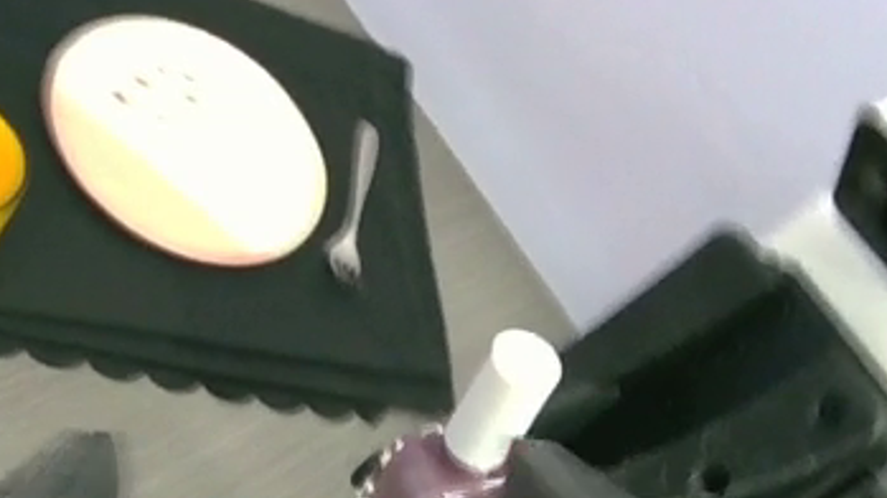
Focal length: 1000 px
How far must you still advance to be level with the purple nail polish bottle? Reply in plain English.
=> Along the tool axis, the purple nail polish bottle sits beyond the tool tip by 1.7 inches.
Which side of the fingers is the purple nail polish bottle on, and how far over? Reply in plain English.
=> The side offset from the fingertips to the purple nail polish bottle works out to 1.1 inches right.
